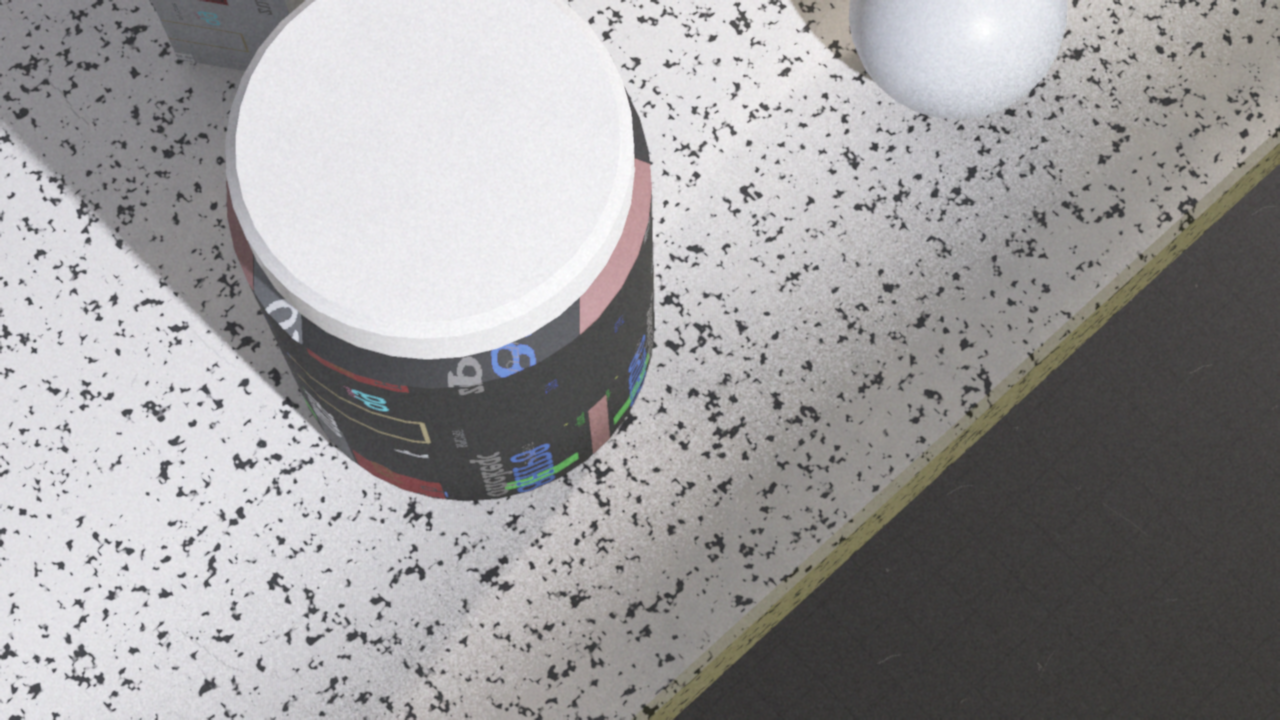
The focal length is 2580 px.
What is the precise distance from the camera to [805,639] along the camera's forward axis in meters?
1.145

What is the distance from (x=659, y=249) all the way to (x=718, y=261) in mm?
12

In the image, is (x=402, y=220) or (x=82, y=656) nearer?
(x=402, y=220)

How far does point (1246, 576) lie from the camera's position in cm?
115.1

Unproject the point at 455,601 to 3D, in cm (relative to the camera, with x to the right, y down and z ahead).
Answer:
(-3.6, 4.7, 49.7)

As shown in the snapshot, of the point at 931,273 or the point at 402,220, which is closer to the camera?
the point at 402,220

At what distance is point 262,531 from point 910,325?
13.4cm

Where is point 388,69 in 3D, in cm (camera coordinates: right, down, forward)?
(-4.1, -4.7, 41.9)

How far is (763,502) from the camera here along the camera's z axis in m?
0.502

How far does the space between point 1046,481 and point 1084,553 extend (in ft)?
0.120

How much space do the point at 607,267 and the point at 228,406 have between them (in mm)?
115

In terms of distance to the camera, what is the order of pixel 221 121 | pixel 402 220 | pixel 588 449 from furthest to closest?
pixel 221 121, pixel 588 449, pixel 402 220

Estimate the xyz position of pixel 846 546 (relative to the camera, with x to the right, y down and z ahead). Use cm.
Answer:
(4.1, 3.7, 51.1)

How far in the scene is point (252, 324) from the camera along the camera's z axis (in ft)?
1.687

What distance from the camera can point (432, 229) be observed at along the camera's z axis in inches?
16.18

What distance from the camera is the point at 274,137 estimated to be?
16.37 inches

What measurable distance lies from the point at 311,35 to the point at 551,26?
3.9cm

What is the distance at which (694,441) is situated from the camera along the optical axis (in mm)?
506

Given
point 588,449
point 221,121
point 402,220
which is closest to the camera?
point 402,220

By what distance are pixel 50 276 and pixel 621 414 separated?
0.394 feet

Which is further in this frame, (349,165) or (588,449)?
(588,449)

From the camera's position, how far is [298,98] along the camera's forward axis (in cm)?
41.8

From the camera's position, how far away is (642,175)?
433 mm
